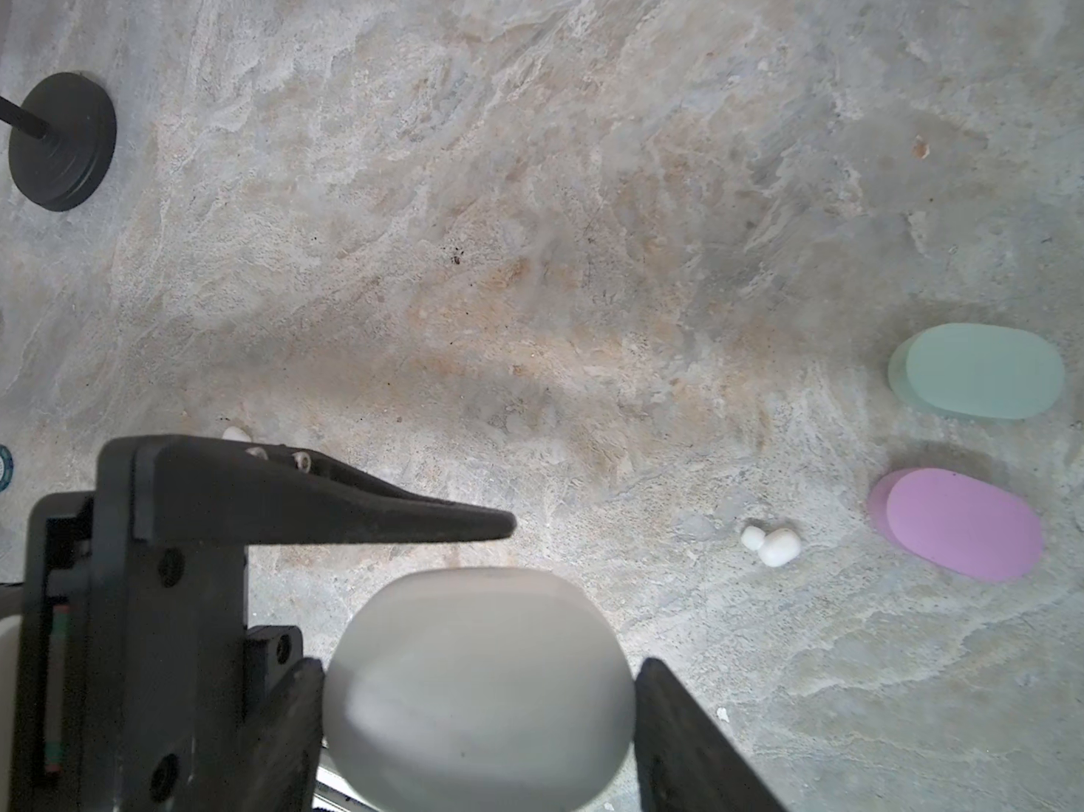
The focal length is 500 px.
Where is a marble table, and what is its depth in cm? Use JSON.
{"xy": [553, 195], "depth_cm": 32.3}
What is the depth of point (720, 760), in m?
0.066
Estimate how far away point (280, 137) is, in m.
0.391
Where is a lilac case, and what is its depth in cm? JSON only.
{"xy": [961, 525], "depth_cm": 22.8}
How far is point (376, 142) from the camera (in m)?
0.364
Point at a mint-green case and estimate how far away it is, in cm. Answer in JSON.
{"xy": [980, 371], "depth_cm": 23.1}
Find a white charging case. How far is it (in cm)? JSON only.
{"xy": [478, 678], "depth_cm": 7.8}
